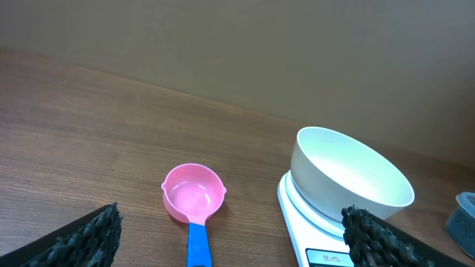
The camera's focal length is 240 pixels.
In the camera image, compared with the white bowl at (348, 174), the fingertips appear lower.
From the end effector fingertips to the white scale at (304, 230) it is 0.241 m.
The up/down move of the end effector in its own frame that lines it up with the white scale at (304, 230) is 0.170 m down.
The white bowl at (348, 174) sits 0.403 m from the camera.
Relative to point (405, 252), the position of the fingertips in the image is higher.
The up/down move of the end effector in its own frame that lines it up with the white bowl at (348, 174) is 0.166 m down.
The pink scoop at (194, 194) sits 0.235 m from the gripper's fingertips.
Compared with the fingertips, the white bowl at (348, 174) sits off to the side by 0.186 m right.
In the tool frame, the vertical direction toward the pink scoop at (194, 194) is down.
